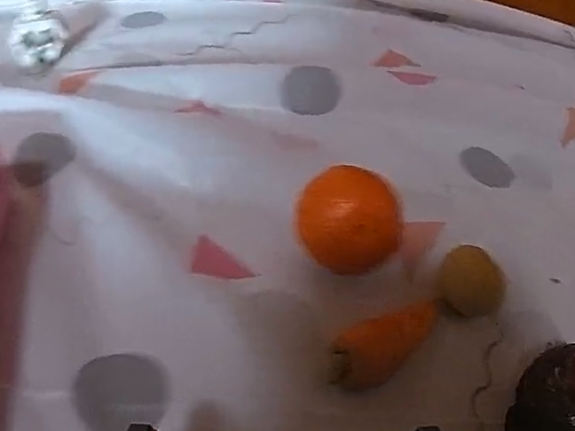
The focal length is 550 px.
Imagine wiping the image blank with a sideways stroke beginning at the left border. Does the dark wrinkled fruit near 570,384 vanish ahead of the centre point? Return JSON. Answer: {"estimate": "no"}
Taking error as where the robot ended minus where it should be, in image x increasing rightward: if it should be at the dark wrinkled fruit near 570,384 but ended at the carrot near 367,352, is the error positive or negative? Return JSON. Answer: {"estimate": "negative"}
